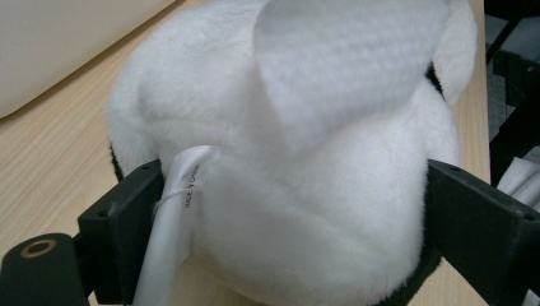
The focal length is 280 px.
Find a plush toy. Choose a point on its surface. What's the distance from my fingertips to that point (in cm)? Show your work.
Where the fingertips would meet: at (294, 168), depth ≈ 11.2 cm
Plush toy: at (287, 158), depth ≈ 6.7 cm
Ahead = object depth − fingertip depth = 6.7 − 11.2 = -4.5 cm
Right of the fingertips ≈ -0.6 cm
Down from the fingertips ≈ -0.5 cm
Straight-line distance = √(ahead² + right² + down²) = √((-4.5)² + (-0.6)² + (-0.5)²) = 4.6 cm
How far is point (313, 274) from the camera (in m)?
0.068
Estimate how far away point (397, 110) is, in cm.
7.4
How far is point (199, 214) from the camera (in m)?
0.073
